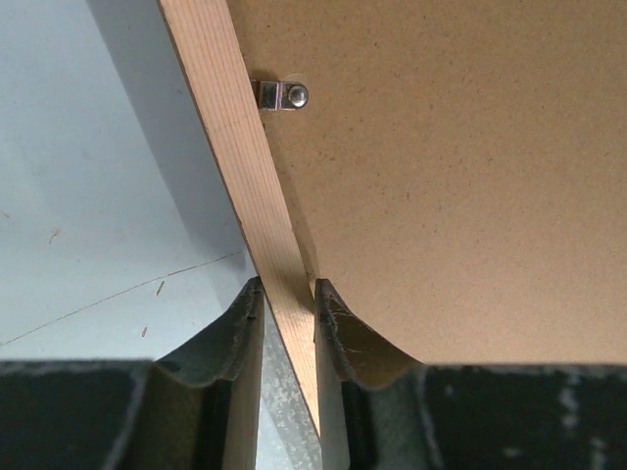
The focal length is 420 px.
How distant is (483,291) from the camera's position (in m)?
0.190

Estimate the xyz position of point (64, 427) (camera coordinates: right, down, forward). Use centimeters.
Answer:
(-1.8, 1.4, 3.0)

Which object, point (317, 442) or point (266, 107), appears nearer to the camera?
point (266, 107)

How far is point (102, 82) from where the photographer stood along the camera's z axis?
0.113 metres

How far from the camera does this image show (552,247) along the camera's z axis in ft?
0.631

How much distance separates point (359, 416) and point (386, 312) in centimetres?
13.2

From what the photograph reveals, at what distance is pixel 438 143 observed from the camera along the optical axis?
0.490 feet

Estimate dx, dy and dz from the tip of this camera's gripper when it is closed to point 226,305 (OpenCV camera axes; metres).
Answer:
(-0.025, 0.007, 0.010)

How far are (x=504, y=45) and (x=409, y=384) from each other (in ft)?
0.459

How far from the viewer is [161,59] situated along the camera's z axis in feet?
0.380

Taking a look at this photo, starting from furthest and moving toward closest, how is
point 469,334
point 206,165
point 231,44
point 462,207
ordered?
point 469,334 → point 462,207 → point 206,165 → point 231,44

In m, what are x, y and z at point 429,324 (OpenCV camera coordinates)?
(0.051, 0.040, 0.188)

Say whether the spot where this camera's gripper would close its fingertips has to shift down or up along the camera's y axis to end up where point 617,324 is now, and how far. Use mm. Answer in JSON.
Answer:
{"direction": "down", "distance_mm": 30}

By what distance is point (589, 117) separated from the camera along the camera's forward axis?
16.7 centimetres

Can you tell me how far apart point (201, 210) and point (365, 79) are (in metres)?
0.067

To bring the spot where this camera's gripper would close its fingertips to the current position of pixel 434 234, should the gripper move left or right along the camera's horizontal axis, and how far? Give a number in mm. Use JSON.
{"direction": "right", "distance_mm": 55}

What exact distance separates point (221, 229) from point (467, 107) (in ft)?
0.310

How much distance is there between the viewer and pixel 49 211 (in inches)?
4.83

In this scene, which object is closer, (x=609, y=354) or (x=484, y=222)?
(x=484, y=222)

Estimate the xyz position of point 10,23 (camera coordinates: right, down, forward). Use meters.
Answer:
(-0.076, -0.053, 0.101)

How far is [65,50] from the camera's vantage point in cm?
10.7

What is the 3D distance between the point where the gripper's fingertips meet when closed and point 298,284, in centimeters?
0.4

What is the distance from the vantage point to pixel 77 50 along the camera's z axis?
0.354 ft

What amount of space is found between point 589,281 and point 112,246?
8.52 inches

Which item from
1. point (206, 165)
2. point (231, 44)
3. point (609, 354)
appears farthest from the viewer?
point (609, 354)

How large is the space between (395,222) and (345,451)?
107mm
